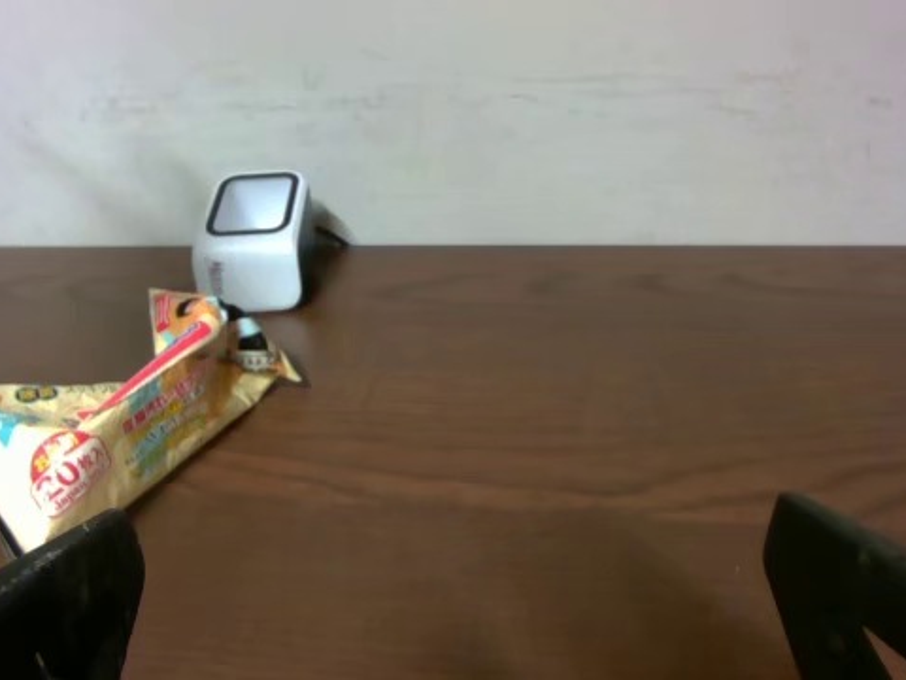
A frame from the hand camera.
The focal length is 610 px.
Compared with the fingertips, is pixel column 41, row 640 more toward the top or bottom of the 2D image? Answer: bottom
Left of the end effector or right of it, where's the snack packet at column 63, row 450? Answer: left
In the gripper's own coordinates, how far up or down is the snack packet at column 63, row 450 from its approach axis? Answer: down 10.1 cm
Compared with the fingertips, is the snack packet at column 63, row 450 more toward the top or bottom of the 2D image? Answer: top
